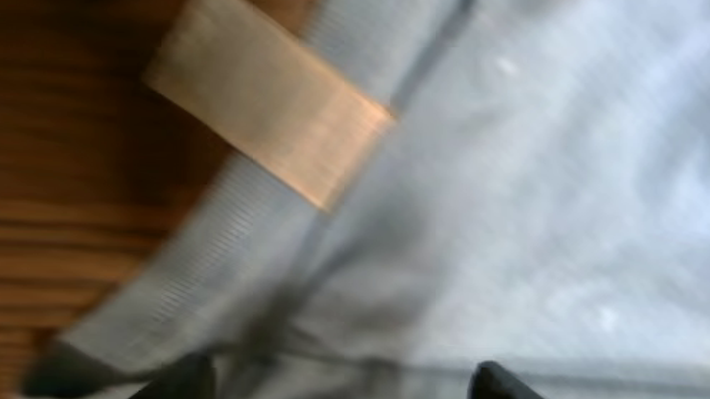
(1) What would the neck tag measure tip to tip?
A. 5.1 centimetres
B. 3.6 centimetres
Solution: A
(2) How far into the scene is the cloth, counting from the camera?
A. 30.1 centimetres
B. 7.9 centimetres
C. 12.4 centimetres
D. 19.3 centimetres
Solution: C
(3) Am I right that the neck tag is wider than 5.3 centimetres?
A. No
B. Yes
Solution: A
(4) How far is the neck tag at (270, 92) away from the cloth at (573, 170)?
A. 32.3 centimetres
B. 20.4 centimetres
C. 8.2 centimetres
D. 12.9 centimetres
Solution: C
